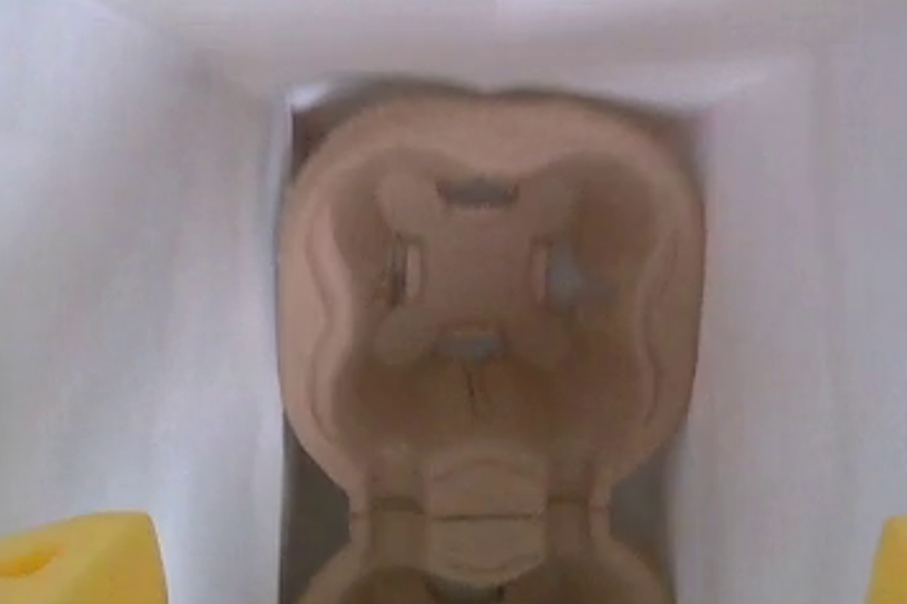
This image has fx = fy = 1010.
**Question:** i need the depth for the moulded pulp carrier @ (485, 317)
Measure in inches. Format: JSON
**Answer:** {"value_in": 11.0}

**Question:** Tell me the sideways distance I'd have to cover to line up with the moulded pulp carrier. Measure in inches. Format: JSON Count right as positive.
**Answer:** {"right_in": -0.3}

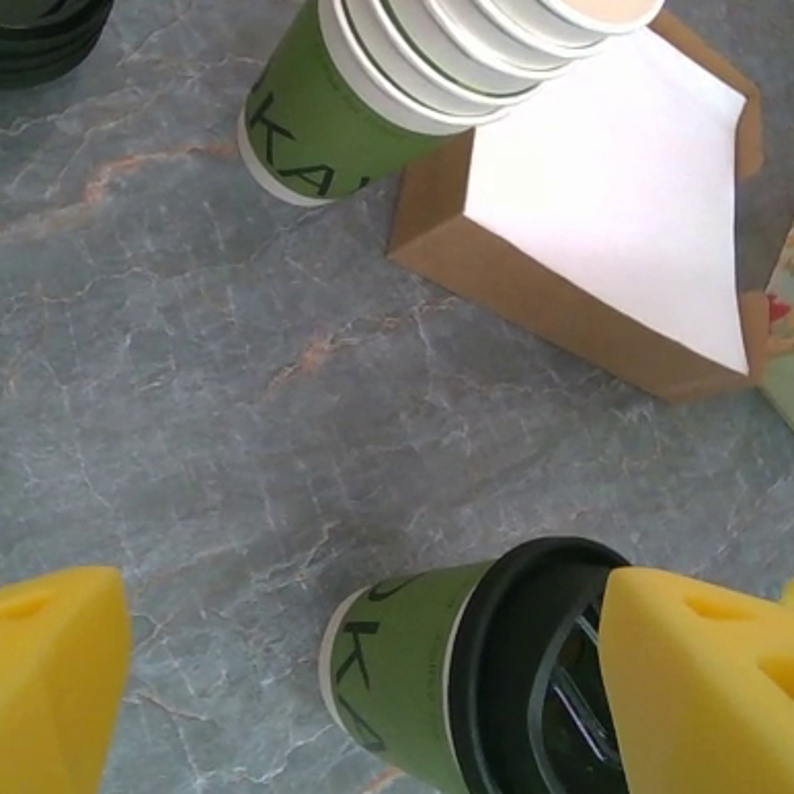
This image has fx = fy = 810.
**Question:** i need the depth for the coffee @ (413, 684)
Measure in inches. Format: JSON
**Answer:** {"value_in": 9.6}

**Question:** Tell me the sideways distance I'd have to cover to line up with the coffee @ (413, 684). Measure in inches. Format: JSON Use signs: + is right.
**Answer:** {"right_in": 0.6}

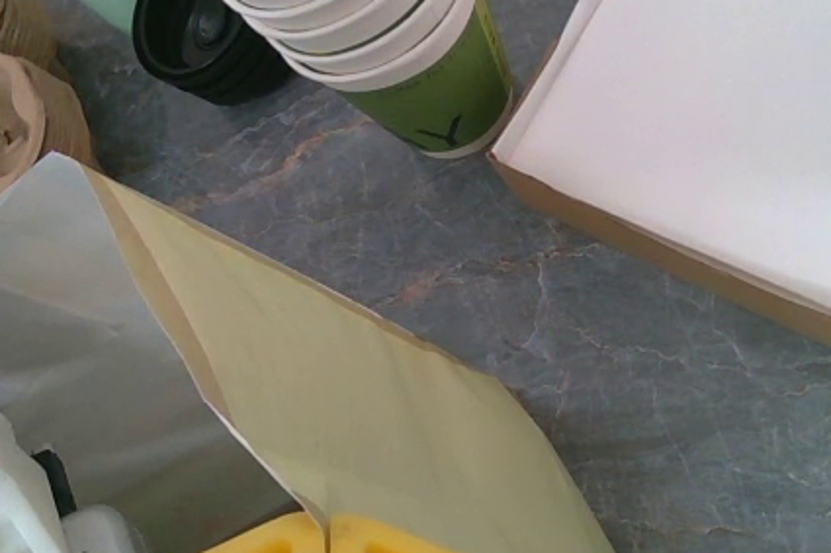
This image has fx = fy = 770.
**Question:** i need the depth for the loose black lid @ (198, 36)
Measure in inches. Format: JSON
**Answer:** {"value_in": 17.5}

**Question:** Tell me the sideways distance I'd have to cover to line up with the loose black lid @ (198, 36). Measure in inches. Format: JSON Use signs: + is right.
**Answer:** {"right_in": -3.1}

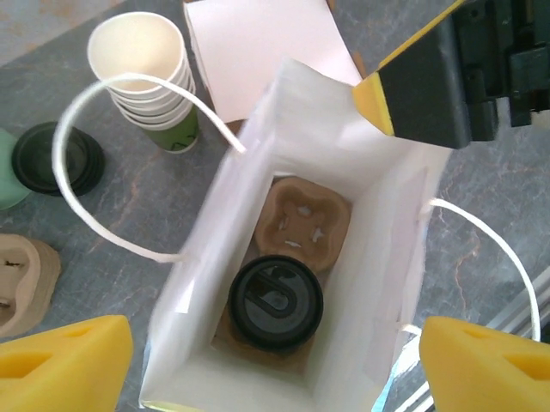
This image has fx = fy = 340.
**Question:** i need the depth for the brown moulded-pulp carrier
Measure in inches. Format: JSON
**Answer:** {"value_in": 17.5}

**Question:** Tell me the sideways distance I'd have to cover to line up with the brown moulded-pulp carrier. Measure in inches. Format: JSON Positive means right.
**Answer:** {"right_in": 1.5}

